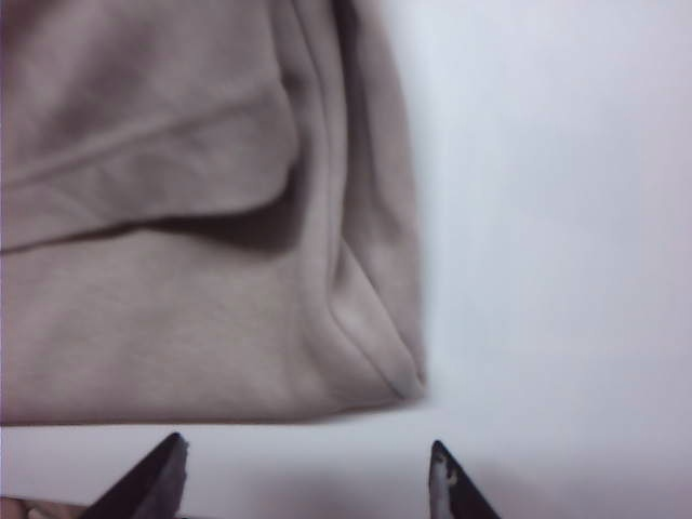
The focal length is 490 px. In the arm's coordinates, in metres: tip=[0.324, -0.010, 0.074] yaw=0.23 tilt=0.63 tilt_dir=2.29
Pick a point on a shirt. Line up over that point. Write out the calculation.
Shirt: at (163, 293)
Spot straight below the gripper: (364, 399)
Gap right in the picture ≈ -0.068 m
Gap up in the picture ≈ 0.025 m
Picture right, in the arm's axes = (cos(yaw), sin(yaw)) = (cos(0.23), sin(0.23)) = (0.974, 0.228)
Picture up, in the arm's axes = (-sin(yaw), cos(yaw)) = (-0.228, 0.974)
Move = gap right × picture right + gap up × picture up = -0.068 × (0.974, 0.228) + 0.025 × (-0.228, 0.974) = (-0.072, 0.009) m
Goal = tip + move = (0.324, -0.010) + (-0.072, 0.009) = (0.252, -0.001) m
Distance to move = √((-0.072)² + 0.009²) = 0.073 m
Lined up before moving (within 0.02 m)? 0.073 ≥ 0.02, so no
